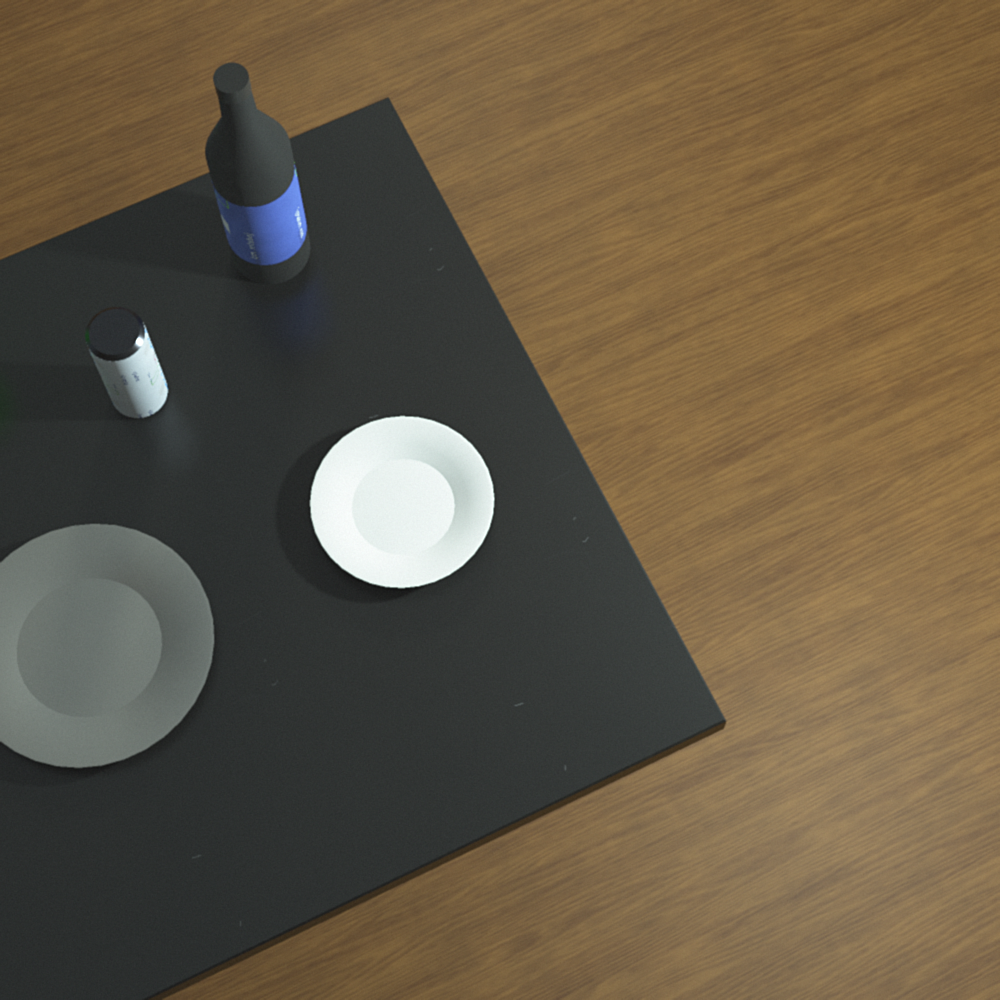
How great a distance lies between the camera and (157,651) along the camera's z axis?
1.873 m

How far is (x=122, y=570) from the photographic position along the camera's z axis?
74.72 inches

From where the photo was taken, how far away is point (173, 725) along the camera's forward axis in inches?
72.30

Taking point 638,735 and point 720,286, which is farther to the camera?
point 720,286

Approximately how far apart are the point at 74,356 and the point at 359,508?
0.317 meters

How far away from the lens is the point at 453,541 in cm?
190.3

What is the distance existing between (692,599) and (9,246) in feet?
3.369

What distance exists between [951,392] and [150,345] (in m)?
1.223

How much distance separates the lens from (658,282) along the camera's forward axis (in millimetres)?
2769

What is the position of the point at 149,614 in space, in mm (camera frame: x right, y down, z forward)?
(-316, 103, 1886)

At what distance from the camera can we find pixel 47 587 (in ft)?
6.216

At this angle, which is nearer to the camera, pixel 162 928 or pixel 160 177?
pixel 162 928

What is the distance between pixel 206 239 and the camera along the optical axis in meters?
2.029

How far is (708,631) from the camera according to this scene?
8.504 feet

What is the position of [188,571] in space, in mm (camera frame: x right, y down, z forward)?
(-281, 65, 1889)

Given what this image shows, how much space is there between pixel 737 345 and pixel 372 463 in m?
0.922

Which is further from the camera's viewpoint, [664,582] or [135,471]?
[664,582]
